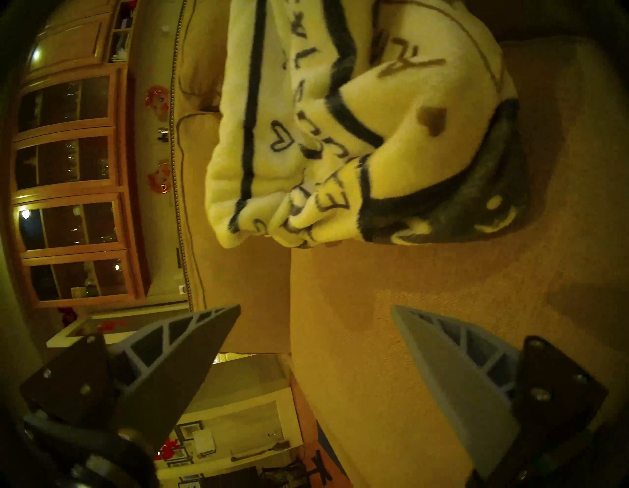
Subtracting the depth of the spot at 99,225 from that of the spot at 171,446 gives 0.86 meters.
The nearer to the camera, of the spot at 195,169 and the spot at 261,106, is the spot at 261,106.
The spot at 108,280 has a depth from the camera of 1.61 meters.
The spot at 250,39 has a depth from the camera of 0.20 meters.
